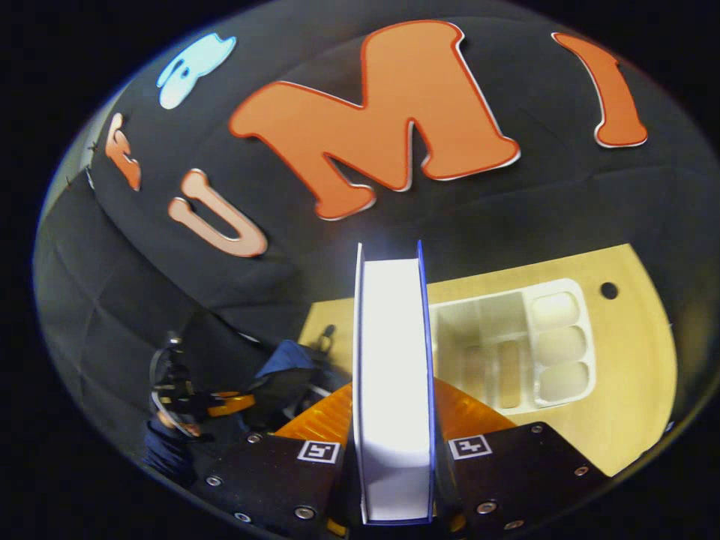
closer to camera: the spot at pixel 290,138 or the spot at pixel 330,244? The spot at pixel 290,138.
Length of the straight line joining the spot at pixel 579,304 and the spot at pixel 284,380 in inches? About 24.1 inches.
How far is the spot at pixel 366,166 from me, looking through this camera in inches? About 12.4 inches.
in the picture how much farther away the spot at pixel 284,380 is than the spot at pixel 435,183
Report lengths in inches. About 5.8 inches.
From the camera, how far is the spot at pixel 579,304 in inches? About 10.1 inches.
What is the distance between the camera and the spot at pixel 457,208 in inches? About 14.6 inches.
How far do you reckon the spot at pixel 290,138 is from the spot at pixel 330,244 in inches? About 10.9 inches.
